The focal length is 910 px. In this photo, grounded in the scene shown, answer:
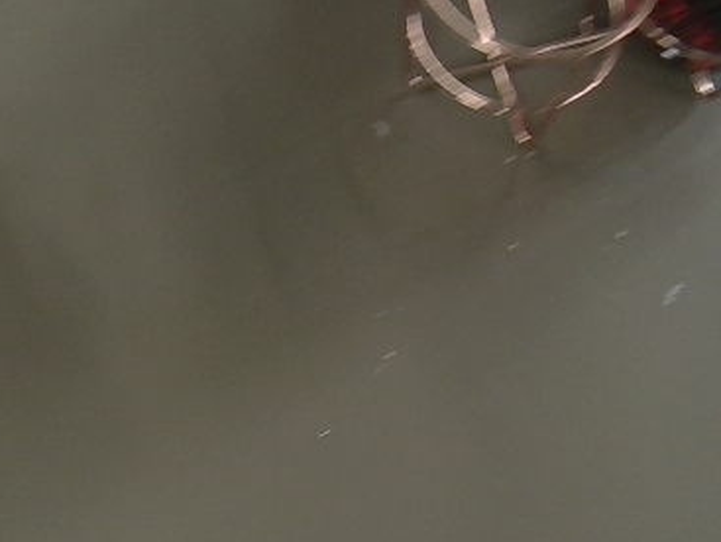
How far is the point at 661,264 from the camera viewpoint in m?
0.41

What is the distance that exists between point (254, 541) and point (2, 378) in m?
0.13

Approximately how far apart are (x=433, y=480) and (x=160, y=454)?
0.12 meters

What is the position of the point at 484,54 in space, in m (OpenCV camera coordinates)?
(0.057, -0.099, 0.424)

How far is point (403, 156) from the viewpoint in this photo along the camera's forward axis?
0.42 m

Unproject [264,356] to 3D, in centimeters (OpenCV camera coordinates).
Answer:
(-4.3, 3.8, 40.7)

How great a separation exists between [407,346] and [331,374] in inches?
1.43

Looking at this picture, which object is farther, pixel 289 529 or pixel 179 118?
pixel 179 118

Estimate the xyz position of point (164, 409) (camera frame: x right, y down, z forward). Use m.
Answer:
(-0.087, 0.061, 0.404)

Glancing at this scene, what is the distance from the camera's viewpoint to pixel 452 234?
41.3cm

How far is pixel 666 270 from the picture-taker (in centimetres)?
41.0

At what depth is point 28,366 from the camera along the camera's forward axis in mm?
407

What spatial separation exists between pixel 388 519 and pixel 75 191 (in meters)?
0.20

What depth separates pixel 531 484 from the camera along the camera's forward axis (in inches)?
15.61

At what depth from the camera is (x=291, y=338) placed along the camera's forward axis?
0.41 m

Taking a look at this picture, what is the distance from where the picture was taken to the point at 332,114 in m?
0.42

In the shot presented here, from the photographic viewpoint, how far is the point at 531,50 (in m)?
0.42

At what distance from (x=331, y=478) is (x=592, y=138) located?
19.4cm

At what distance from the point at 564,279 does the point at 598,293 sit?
0.053 ft
